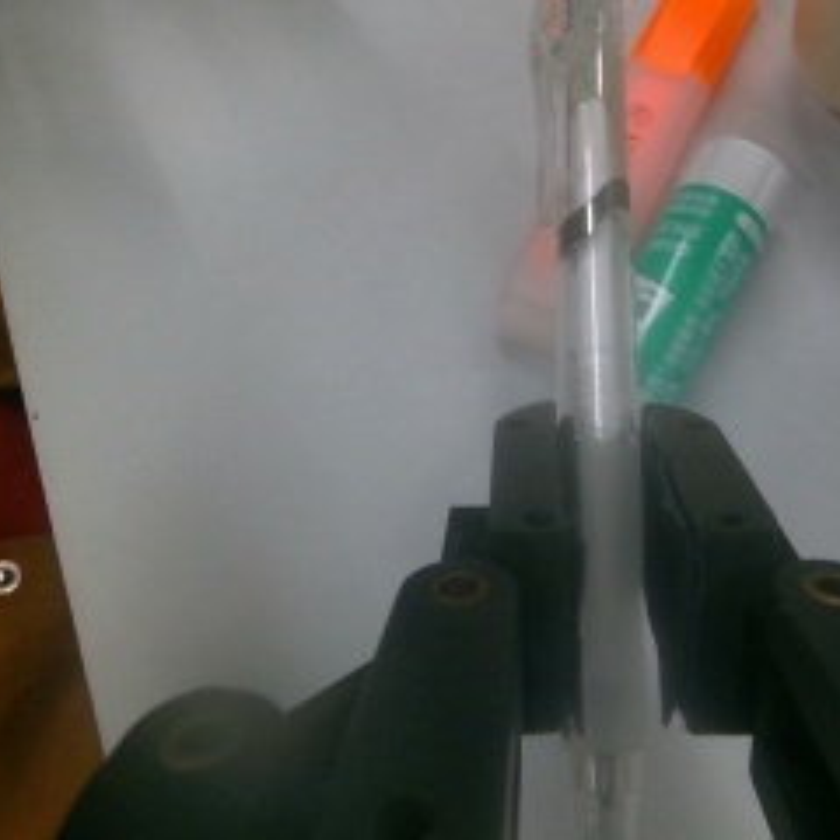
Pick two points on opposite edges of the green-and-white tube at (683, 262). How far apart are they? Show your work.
Actual size: about 2.2 cm
Opposite edges: (647, 243), (737, 290)
Apparent size = sqrt((737 - 647)^2 + (290 - 243)^2) = 102 px
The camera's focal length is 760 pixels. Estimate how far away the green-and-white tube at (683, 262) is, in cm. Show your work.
Distance = focal length * actual size / apparent size = 760 * 2.2 / 102 = 16.4 cm
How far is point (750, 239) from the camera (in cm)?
16.9
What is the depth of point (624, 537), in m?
0.088
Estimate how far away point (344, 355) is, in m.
0.199
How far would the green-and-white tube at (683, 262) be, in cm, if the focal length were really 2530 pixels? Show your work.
Distance = focal length * actual size / apparent size = 2530 * 2.2 / 102 = 54.6 cm
